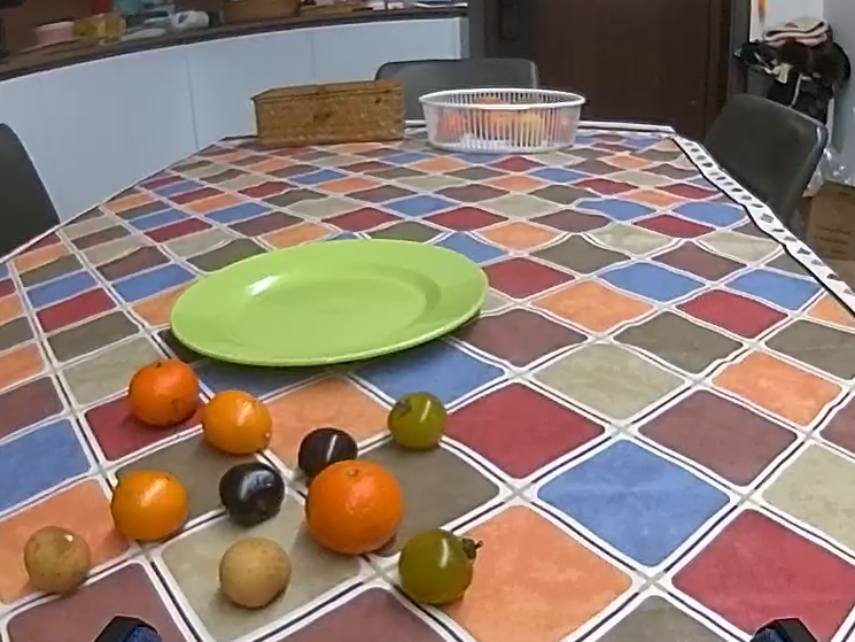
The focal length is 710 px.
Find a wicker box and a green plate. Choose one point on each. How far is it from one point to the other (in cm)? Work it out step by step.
Wicker box: pixel (346, 109), depth ≈ 109.6 cm
Green plate: pixel (359, 296), depth ≈ 50.5 cm
Offset across the image ≈ 43.5 cm
Depth offset = 109.6 - 50.5 = 59.1 cm
Distance = √(offset across the image² + depth offset²) = √(43.5² + 59.1²) = 73.4 cm
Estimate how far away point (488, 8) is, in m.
2.183
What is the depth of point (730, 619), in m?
0.244
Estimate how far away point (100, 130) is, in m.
1.545
